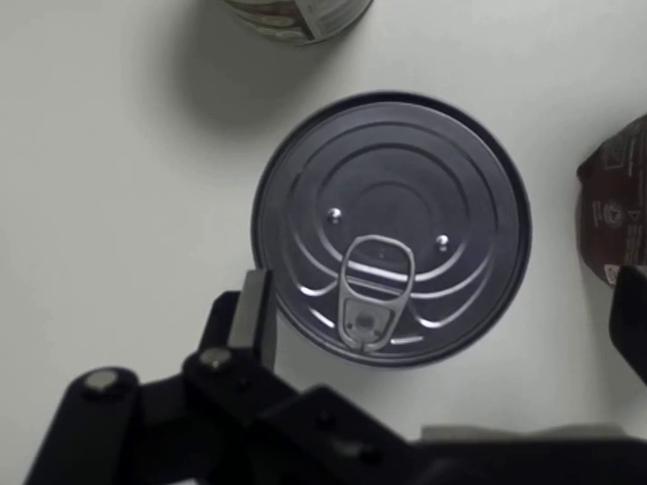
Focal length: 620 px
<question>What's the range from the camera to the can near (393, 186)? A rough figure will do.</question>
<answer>about 7 in</answer>
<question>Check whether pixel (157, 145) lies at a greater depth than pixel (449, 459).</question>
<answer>yep</answer>
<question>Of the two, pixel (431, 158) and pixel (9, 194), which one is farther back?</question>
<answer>pixel (9, 194)</answer>
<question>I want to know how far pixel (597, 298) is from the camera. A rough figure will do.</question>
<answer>about 10 in</answer>
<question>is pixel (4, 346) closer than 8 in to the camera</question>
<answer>nope</answer>
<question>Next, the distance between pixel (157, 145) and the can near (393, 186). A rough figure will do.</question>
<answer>about 6 in</answer>
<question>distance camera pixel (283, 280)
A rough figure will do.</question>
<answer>about 7 in</answer>
